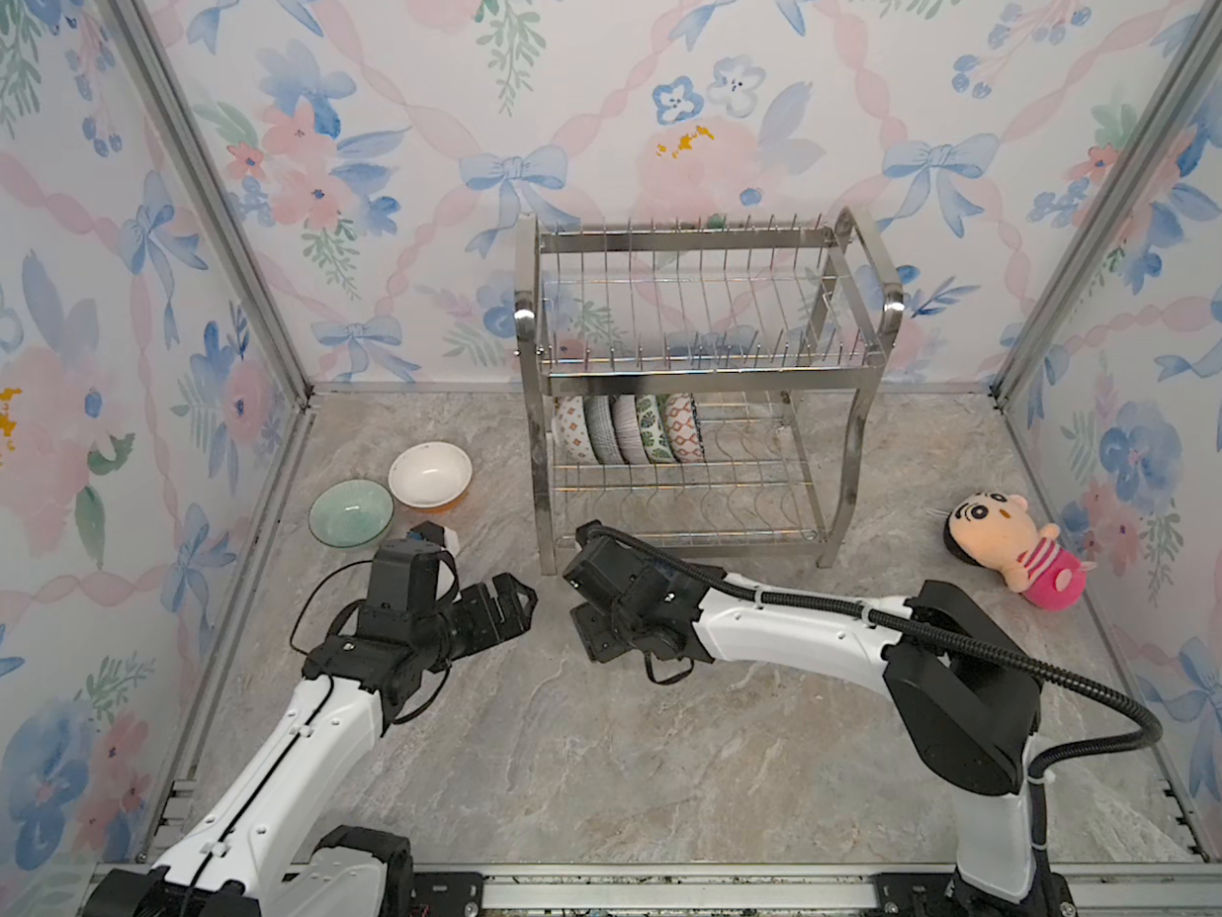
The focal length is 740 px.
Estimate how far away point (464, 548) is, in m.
1.035
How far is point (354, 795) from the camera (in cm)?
82.8
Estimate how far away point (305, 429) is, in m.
1.201
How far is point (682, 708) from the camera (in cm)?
89.6
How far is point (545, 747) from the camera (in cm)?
86.5
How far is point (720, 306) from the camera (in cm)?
114.6
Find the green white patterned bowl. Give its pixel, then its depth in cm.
(571, 415), 102.2 cm
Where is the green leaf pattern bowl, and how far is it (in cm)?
(653, 432), 102.0 cm
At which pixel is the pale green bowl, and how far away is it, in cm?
(347, 513), 104.0 cm
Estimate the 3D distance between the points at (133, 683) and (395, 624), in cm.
41.6
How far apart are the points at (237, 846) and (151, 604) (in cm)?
57.0
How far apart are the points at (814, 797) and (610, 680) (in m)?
0.267
